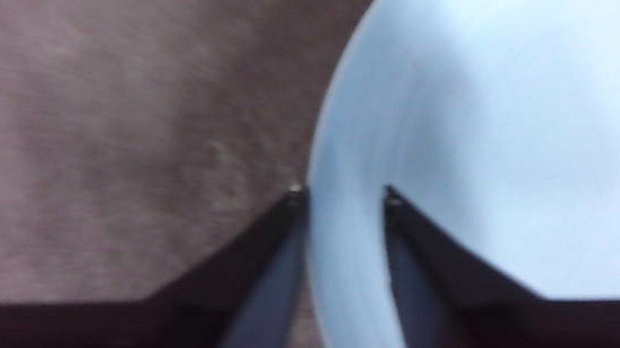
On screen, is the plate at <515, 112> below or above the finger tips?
above
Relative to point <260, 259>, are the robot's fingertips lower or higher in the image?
higher
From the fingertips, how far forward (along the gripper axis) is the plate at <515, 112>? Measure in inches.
1.9
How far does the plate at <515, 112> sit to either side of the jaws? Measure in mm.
right 59
